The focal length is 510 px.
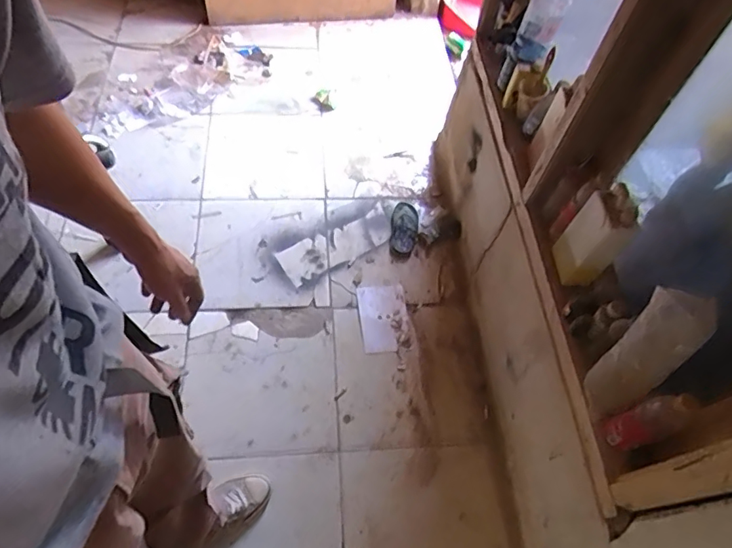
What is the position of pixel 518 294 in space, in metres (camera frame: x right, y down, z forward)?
(0.363, 0.049, 1.209)

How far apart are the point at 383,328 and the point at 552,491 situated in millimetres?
595

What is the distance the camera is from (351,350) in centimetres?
142.2

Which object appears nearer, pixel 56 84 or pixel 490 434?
pixel 56 84

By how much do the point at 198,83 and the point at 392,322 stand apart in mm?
1165

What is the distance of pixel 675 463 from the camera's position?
69.3cm

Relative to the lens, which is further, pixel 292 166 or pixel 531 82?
pixel 292 166

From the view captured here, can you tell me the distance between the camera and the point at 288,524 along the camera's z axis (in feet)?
3.912

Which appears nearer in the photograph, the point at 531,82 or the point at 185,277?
the point at 185,277

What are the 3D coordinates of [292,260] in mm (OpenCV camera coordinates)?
(-223, -41, 1539)

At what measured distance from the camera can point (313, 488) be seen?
123.1 cm

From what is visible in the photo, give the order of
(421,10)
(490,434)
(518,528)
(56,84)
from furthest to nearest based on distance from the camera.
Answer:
(421,10) → (490,434) → (518,528) → (56,84)

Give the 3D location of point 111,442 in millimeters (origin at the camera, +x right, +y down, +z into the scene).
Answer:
(-217, 144, 432)

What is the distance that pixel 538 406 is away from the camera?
1.113m

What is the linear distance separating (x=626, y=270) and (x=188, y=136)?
141.4cm

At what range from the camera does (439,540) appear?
3.836 feet

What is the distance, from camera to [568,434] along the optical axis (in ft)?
3.275

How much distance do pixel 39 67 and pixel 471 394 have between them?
1.193 metres

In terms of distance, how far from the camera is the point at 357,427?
1309 mm

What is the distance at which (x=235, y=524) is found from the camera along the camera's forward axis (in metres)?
1.137

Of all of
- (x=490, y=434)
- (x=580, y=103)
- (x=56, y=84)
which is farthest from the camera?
(x=490, y=434)

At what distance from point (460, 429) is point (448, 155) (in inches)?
34.46

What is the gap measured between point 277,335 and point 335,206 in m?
0.486
